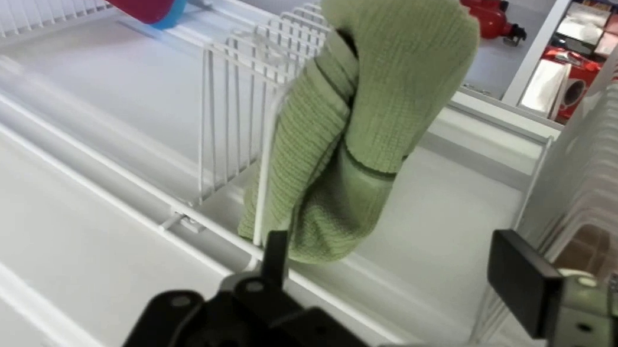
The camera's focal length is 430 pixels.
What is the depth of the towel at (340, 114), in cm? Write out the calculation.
Real span ≈ 6.4 cm
Edges: (289, 92), (414, 146)
Span in pixels = √((414 - 289)² + (146 - 92)²) = 136 px
Distance from the camera = focal length · real span / span in pixels = 430 · 6.4 / 136 = 20.2 cm
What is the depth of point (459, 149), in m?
0.396
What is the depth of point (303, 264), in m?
0.285
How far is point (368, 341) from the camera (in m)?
0.252
